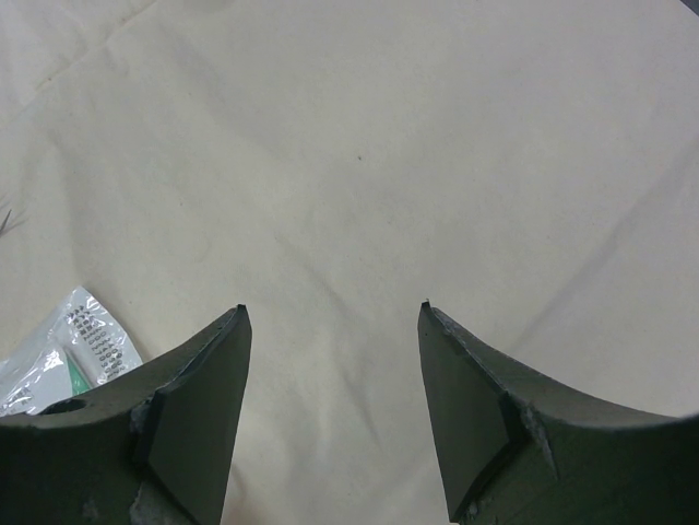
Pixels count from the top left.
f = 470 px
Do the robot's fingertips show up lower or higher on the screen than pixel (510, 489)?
higher
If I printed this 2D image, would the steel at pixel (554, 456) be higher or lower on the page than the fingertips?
lower
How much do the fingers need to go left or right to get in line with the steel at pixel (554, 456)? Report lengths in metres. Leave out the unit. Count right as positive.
+0.028
